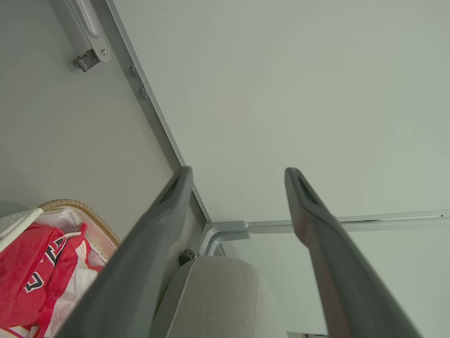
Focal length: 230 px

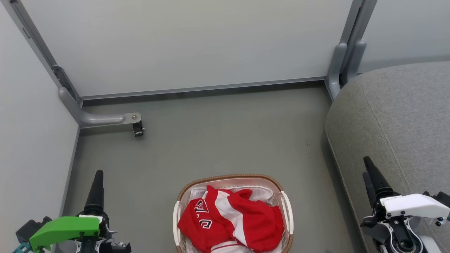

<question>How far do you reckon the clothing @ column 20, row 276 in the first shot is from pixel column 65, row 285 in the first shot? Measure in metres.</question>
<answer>0.076 m.</answer>
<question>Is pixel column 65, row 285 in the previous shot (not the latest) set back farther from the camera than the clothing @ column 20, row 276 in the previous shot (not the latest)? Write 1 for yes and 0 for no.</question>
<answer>1</answer>
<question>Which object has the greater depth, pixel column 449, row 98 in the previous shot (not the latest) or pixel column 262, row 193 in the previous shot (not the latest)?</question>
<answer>Pixel column 262, row 193 in the previous shot (not the latest).</answer>
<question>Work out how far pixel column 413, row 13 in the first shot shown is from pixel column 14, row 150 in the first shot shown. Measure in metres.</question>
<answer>0.835 m.</answer>
